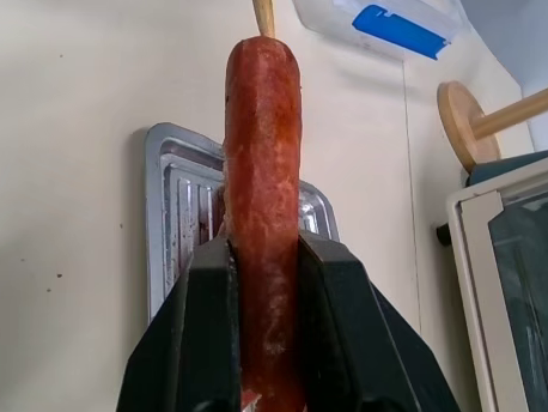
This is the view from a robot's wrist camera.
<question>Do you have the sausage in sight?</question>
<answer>Yes.</answer>
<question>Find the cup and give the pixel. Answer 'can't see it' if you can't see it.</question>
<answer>can't see it</answer>
